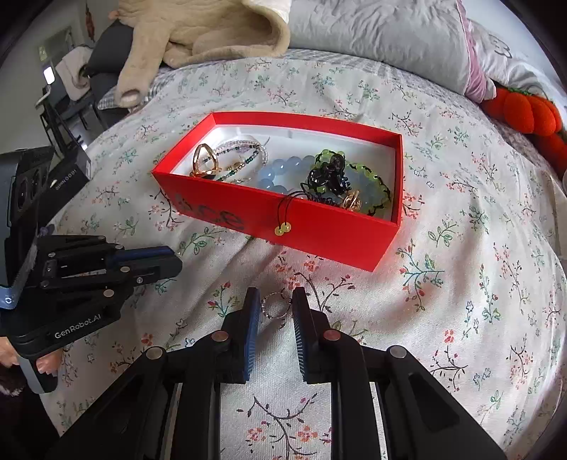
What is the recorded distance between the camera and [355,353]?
2.61 inches

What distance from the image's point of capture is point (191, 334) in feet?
0.431

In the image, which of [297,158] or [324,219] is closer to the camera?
[324,219]

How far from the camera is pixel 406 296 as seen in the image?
12.8 centimetres

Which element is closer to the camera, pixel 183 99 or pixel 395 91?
pixel 395 91

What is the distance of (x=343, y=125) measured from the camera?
151mm

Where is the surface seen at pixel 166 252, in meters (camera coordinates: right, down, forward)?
(-0.088, 0.010, 0.157)

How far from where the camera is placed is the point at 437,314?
0.373ft

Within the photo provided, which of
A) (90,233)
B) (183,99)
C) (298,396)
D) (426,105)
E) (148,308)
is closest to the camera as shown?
(298,396)

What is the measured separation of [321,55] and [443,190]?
49.5cm

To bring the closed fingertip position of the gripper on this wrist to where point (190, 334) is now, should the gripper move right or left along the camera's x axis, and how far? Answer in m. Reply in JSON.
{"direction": "left", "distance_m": 0.061}

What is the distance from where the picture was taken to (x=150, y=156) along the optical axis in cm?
25.0

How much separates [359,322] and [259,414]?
3.26 inches

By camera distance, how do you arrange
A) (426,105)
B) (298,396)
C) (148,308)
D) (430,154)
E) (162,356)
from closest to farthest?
1. (162,356)
2. (298,396)
3. (148,308)
4. (430,154)
5. (426,105)

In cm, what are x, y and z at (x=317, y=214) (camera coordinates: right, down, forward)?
(2.1, -1.3, 11.4)

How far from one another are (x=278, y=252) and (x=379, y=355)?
0.108 meters

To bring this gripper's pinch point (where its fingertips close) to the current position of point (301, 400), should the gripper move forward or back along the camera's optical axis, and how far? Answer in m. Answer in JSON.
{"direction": "back", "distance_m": 0.030}

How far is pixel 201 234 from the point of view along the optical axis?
179 mm

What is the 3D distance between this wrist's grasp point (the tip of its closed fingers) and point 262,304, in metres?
0.014

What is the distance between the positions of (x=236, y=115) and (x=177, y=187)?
3.64 inches

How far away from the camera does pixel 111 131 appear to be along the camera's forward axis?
1.166 feet

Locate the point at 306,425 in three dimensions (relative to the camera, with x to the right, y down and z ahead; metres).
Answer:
(0.017, 0.107, 0.090)

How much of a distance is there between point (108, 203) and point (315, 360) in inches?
10.79

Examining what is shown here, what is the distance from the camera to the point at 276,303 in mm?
136

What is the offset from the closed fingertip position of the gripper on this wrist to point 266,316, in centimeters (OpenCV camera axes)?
(-0.8, 1.2, 0.2)

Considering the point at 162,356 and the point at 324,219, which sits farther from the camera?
the point at 324,219

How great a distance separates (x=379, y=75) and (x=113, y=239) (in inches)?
19.33
